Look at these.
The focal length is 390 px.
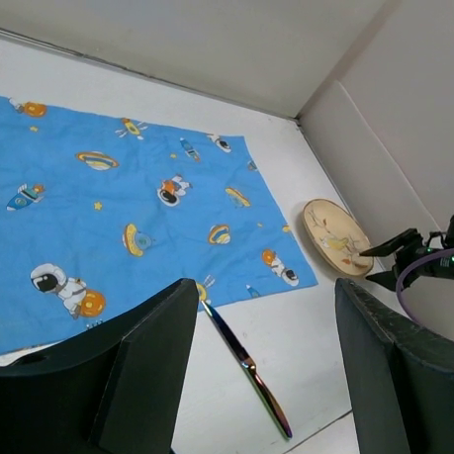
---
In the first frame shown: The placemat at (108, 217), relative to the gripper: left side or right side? left
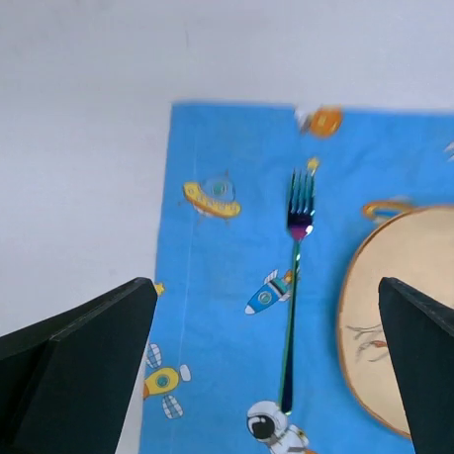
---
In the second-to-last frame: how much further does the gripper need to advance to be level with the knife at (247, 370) 11 cm
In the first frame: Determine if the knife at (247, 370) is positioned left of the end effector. yes
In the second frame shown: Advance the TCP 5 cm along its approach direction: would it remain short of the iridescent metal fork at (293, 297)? yes
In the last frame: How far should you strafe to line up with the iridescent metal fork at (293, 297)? 2 cm right
